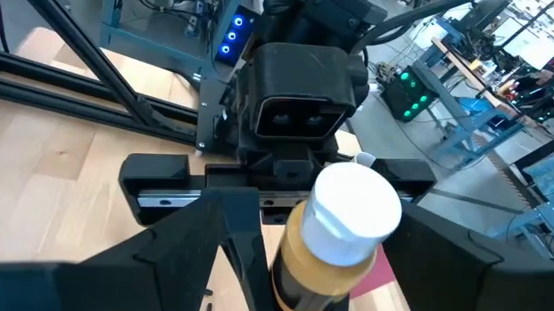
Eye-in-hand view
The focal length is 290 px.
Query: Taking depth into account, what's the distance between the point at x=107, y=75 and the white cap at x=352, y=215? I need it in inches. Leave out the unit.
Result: 16.1
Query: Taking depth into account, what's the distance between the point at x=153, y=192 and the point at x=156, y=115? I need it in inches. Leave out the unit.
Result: 13.3
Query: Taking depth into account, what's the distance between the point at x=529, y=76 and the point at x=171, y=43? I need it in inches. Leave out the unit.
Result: 127.9
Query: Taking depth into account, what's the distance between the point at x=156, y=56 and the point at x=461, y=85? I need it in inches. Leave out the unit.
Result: 141.7
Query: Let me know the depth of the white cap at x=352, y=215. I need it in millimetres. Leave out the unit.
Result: 78
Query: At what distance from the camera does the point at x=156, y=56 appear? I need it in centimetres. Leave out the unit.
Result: 174.6
